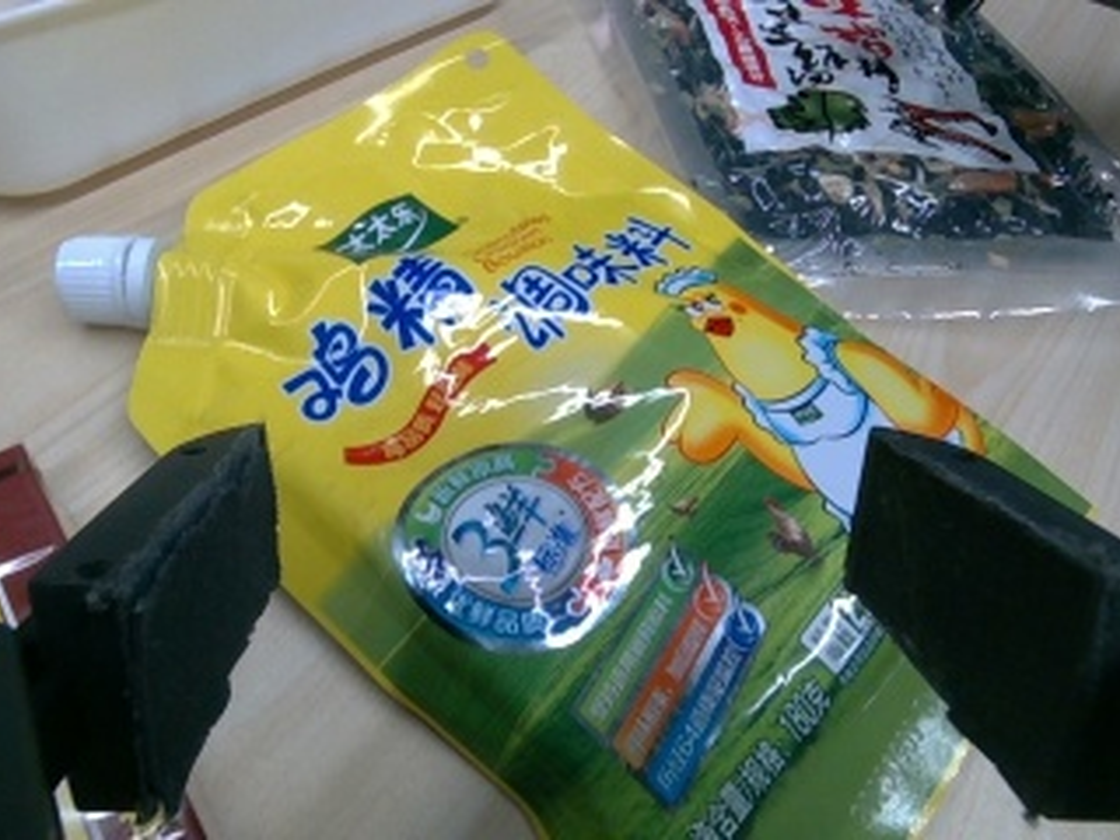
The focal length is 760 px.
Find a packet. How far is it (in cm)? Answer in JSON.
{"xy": [565, 400], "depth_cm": 15.6}
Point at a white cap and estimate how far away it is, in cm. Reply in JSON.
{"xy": [103, 264], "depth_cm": 16.8}
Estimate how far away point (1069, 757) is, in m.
0.065
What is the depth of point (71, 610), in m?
0.062
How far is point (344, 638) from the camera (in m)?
0.135
